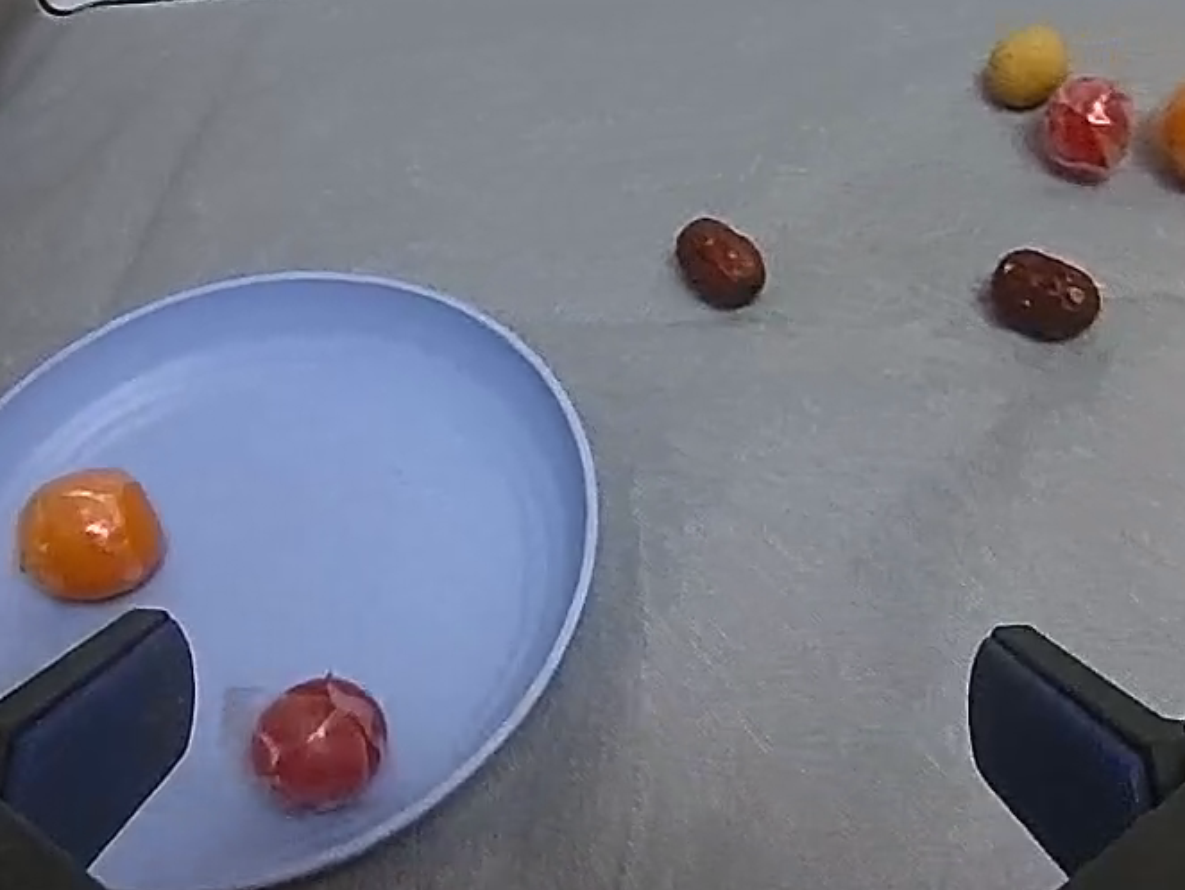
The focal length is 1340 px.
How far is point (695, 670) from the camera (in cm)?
31.2
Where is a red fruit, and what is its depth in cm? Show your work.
Position in the image: (321, 742)
Edge pixels: (276, 700), (365, 788)
Span in pixels = √((365 − 276)² + (788 − 700)²) = 125 px
True span ≈ 2.8 cm
Depth = focal length × true span ÷ span in pixels = 1340 × 2.8 ÷ 125 = 30.0 cm
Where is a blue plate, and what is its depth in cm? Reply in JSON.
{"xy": [371, 475], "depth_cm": 36.3}
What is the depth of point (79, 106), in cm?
53.2
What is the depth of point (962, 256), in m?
0.40
